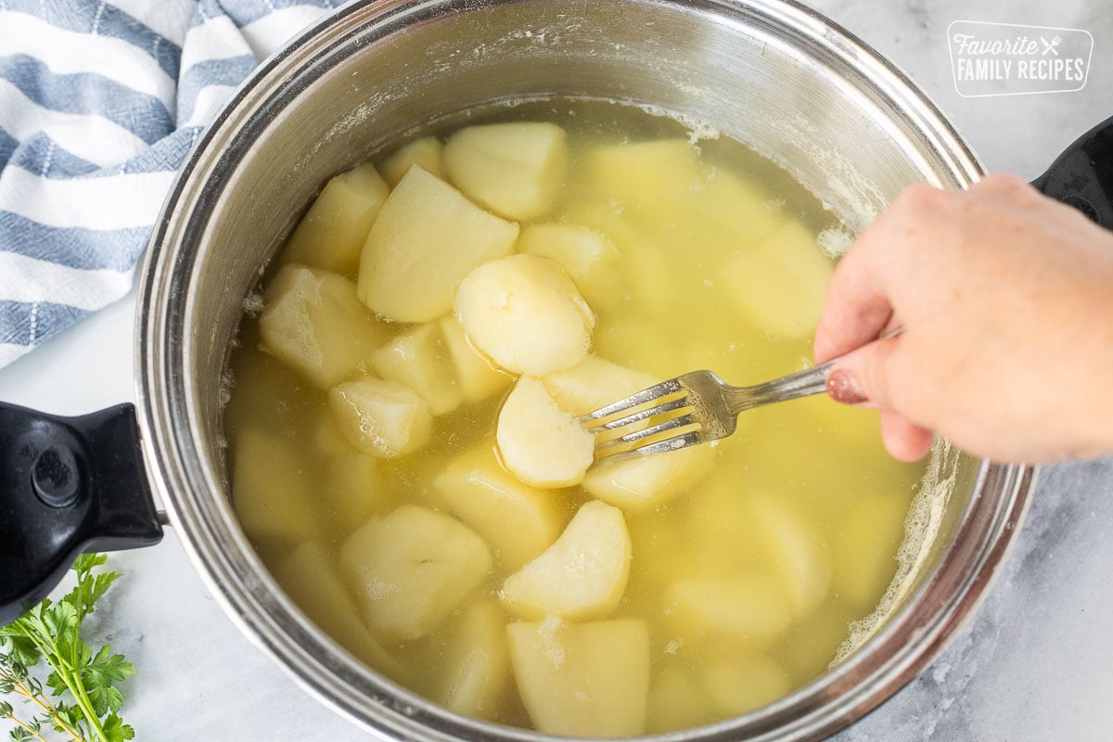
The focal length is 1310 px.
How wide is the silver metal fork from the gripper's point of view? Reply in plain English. Something like 0.023 m.
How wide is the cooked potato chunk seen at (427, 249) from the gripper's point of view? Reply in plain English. Something like 0.052 m.
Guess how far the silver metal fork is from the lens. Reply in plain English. I'd estimate 0.433 m.
